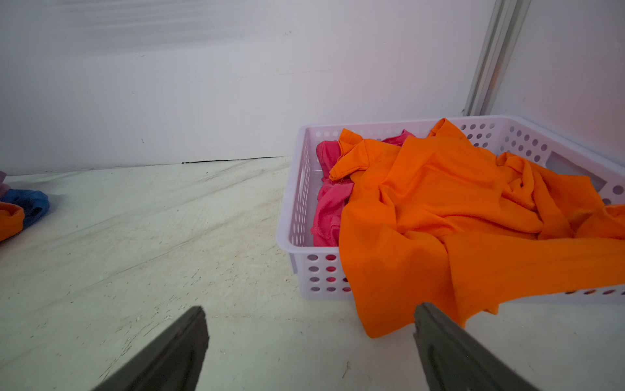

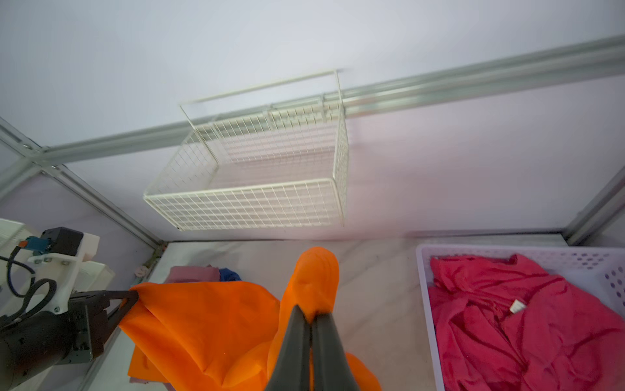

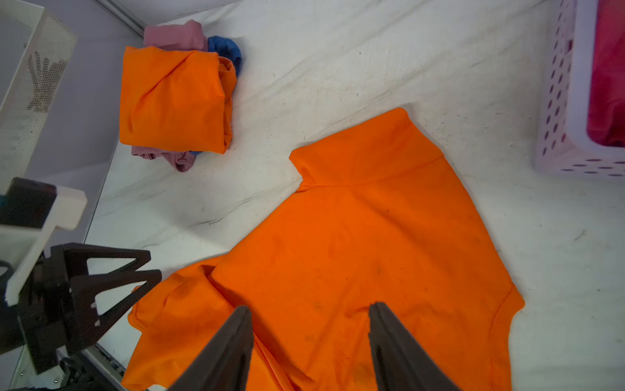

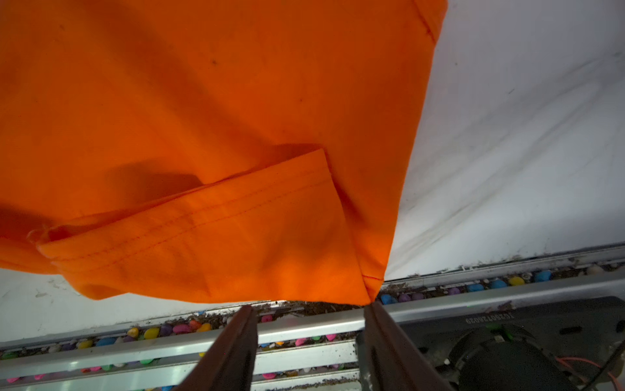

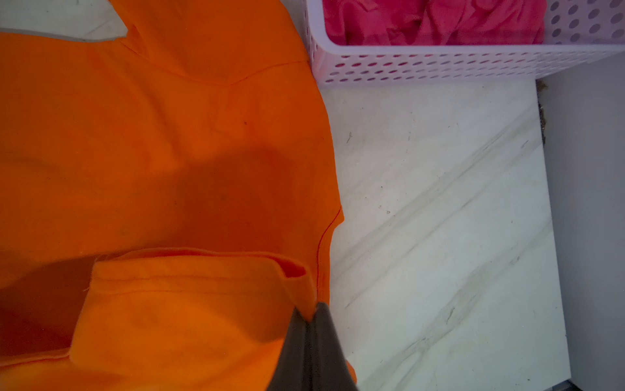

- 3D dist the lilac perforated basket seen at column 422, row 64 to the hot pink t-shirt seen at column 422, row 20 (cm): 5
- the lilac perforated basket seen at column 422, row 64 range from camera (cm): 20
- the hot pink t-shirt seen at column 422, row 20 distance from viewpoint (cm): 21
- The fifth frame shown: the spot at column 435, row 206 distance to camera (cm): 26
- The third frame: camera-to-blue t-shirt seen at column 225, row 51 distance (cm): 42
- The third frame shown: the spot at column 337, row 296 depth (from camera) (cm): 27
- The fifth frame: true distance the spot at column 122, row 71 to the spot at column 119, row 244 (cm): 14
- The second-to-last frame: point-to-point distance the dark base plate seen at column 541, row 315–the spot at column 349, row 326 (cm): 14
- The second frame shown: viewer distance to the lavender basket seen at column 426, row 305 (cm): 40
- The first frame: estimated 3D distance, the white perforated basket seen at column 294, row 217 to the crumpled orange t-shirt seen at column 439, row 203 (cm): 16
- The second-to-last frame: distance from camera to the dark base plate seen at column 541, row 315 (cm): 16
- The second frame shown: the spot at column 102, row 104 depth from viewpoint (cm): 41
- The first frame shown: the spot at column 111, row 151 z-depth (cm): 47
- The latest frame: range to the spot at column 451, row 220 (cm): 27
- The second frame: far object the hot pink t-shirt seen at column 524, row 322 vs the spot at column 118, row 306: hot pink t-shirt seen at column 524, row 322
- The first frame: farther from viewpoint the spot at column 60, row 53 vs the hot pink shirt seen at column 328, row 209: spot at column 60, row 53
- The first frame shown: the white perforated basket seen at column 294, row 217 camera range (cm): 21
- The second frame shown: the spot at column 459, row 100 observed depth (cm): 31
